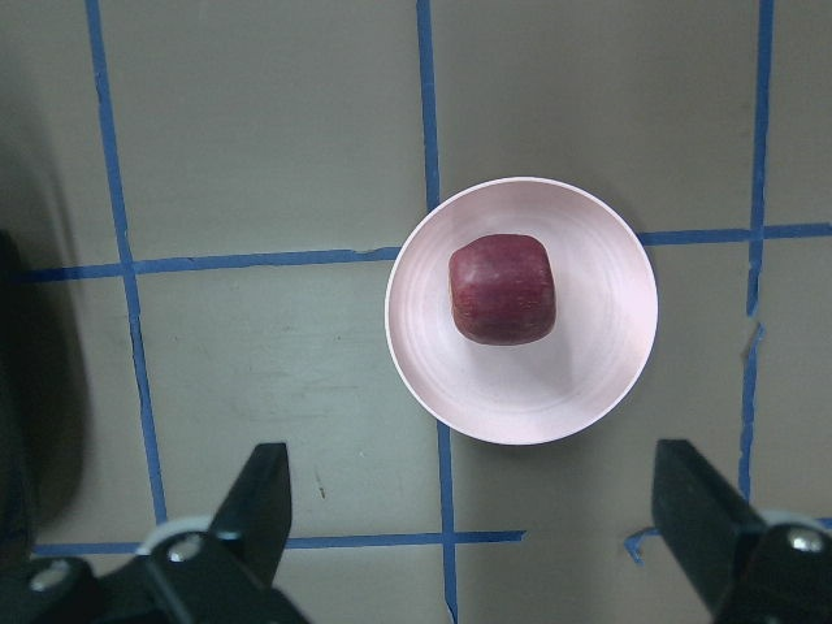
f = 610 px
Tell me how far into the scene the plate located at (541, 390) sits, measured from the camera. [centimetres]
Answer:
46.9 centimetres
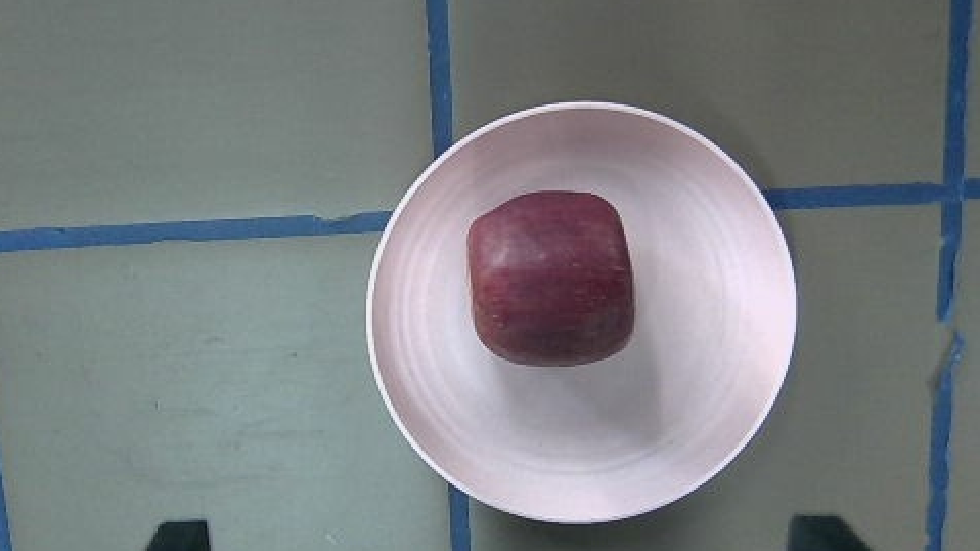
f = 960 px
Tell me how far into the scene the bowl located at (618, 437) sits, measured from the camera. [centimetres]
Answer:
46.8 centimetres
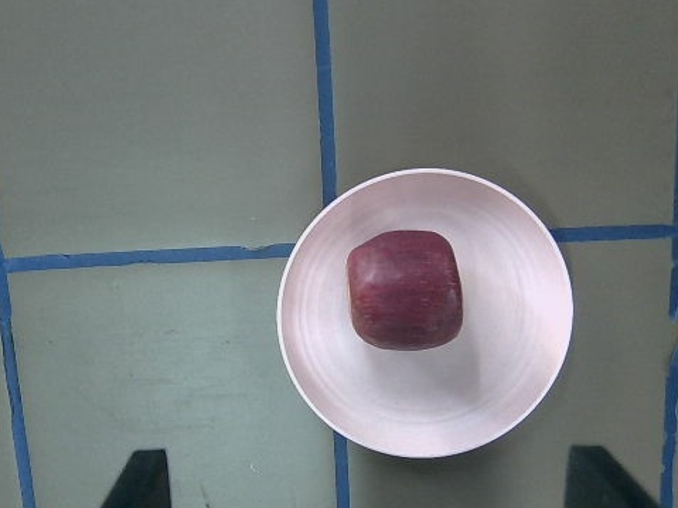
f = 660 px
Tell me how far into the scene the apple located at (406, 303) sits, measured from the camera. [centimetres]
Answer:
38.4 centimetres
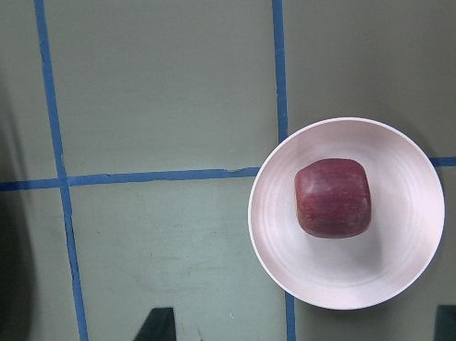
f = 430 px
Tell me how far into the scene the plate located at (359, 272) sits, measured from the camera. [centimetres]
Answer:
46.5 centimetres
